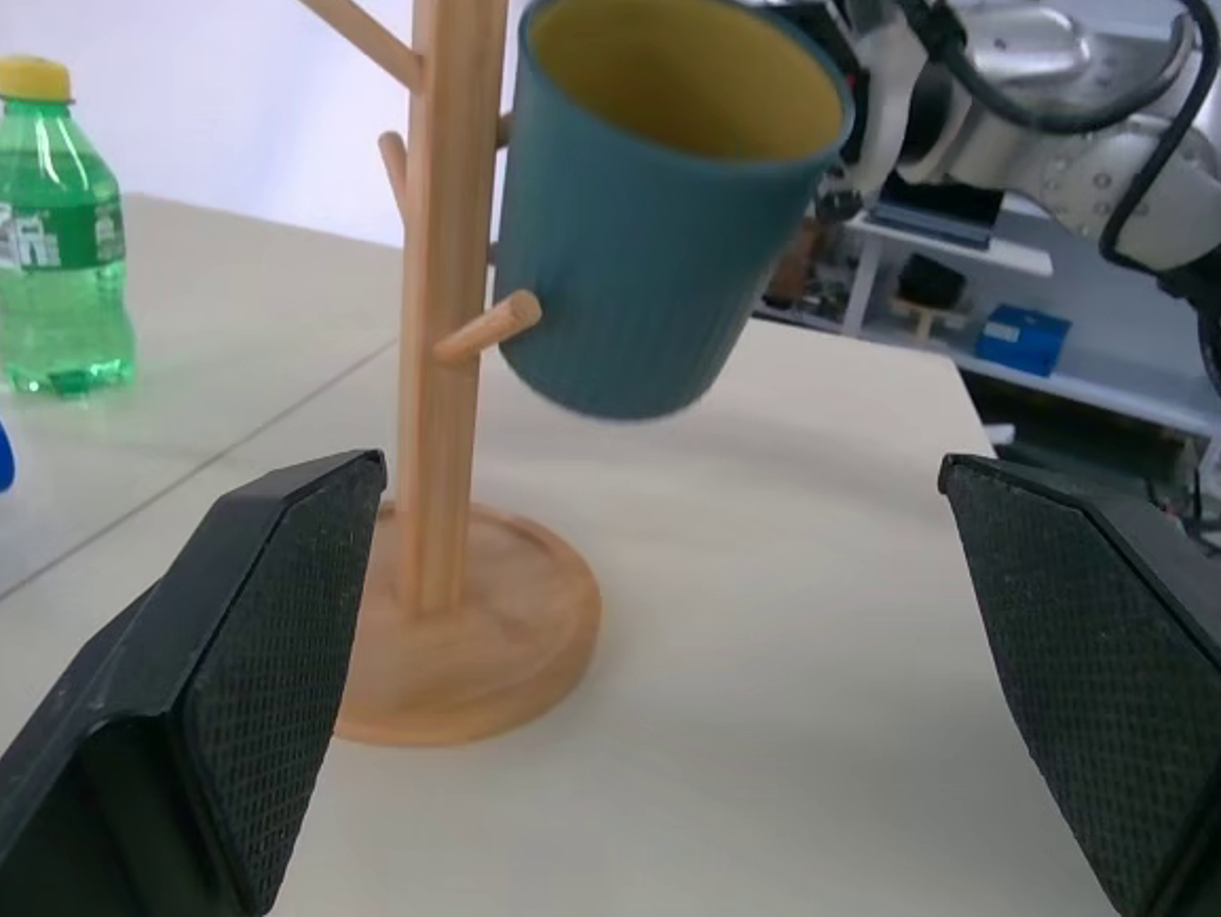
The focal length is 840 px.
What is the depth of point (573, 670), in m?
0.294
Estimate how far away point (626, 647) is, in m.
0.317
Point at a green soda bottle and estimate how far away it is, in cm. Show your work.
Position in the image: (49, 233)
Opposite edges: (16, 55), (82, 393)
Size in pixels = sqrt((82 - 16)**2 + (393 - 55)**2) = 344 px
Physical size ~ 16.7 cm
Distance = focal length * physical size / size in pixels = 840 * 16.7 / 344 = 40.8 cm
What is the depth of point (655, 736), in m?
0.279
